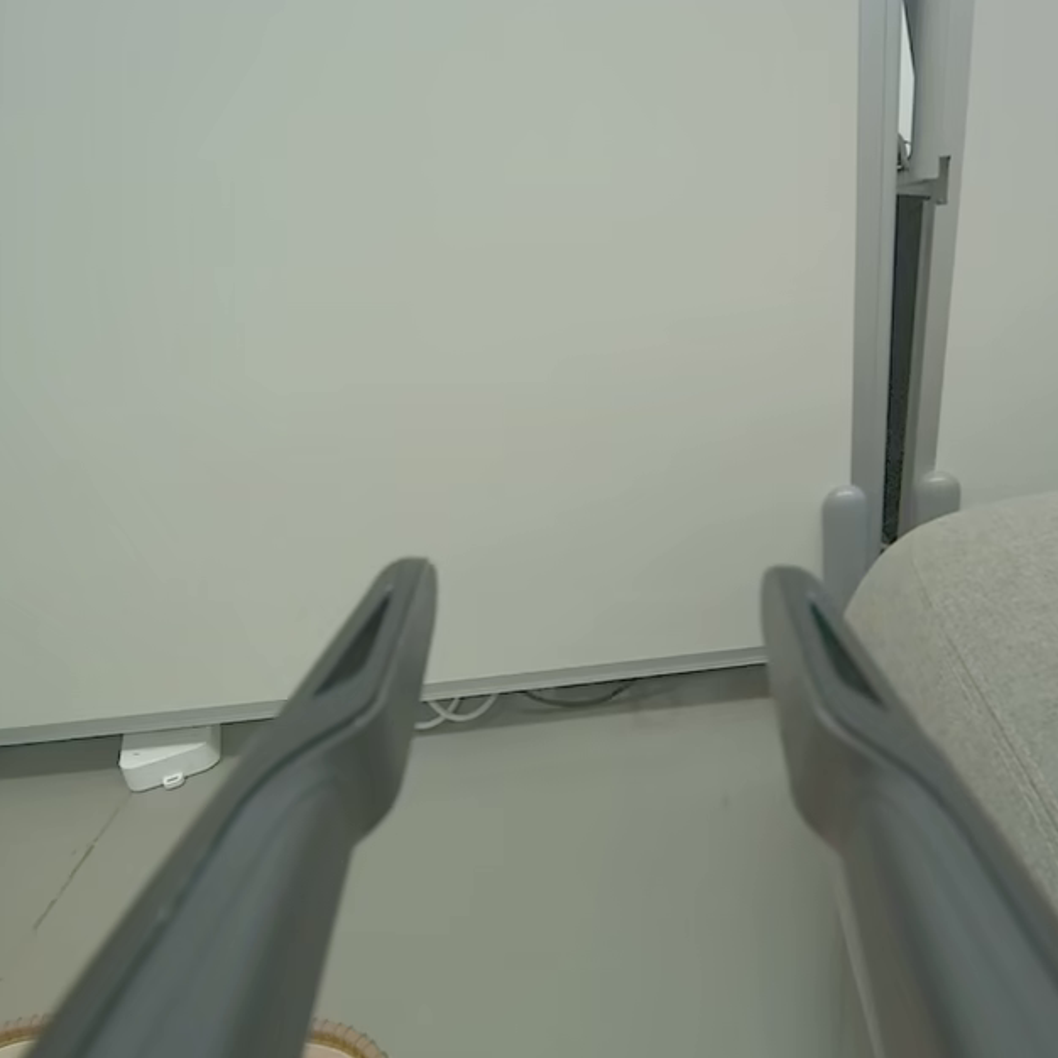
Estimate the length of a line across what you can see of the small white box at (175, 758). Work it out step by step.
Actual span ≈ 9.8 cm
Edge pixels: (119, 764), (218, 754)
Span in pixels = √((218 − 119)² + (764 − 754)²) = 100 px
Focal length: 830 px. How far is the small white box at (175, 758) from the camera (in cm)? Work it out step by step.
Depth = focal length × actual span ÷ span in pixels = 830 × 9.8 ÷ 100 = 81.3 cm
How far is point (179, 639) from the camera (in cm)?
78.1
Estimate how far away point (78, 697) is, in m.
0.811
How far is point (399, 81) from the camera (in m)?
0.569
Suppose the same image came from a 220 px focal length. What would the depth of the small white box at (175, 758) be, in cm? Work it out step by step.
Depth = focal length × actual span ÷ span in pixels = 220 × 9.8 ÷ 100 = 21.6 cm
